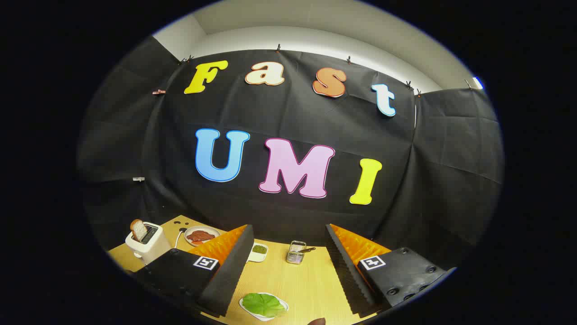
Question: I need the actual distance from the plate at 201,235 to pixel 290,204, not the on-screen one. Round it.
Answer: 52 cm

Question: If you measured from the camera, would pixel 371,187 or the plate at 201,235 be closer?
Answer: the plate at 201,235

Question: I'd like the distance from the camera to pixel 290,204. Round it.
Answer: 75 cm

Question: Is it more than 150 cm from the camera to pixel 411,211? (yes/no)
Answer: no

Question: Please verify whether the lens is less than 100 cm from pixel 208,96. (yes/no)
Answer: yes

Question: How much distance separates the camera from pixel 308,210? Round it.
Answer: 76 cm

